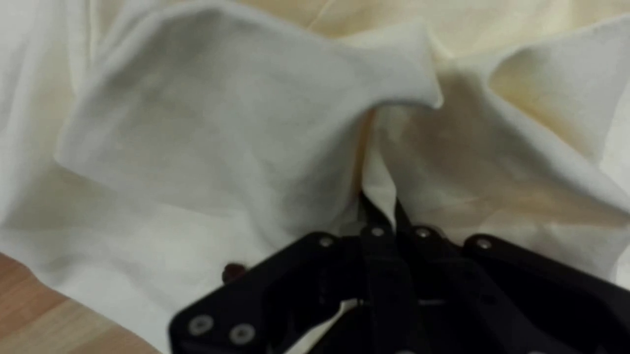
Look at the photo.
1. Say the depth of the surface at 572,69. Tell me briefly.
The camera is 153 millimeters from the surface at 572,69.
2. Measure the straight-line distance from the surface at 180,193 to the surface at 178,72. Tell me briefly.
About 58 millimeters apart.
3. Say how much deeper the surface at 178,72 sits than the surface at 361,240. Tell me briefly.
Estimated 37 millimeters.
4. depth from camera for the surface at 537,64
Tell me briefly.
I'd say 154 millimeters.
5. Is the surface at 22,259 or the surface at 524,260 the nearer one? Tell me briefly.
The surface at 524,260 is in front.
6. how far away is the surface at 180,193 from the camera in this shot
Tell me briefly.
I'd say 179 millimeters.
